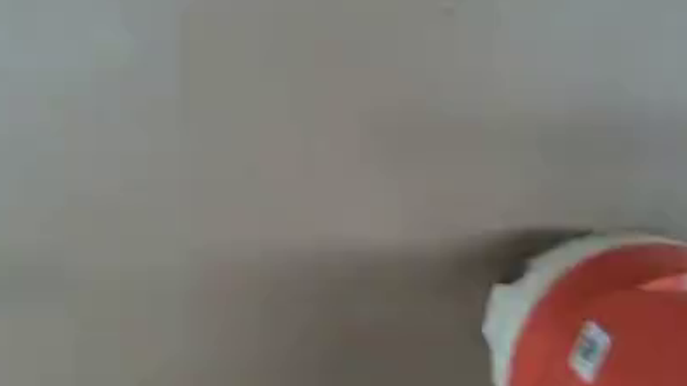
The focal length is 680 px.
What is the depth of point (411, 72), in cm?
47.3
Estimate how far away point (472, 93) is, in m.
0.480
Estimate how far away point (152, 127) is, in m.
0.468
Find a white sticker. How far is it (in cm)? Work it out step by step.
Pixel: (592, 346)
Edges: (579, 375), (600, 327)
Apparent size = sqrt((600 - 579)**2 + (375 - 327)**2) = 52 px
True size ~ 2.7 cm
Depth = focal length * true size / apparent size = 680 * 2.7 / 52 = 35.3 cm
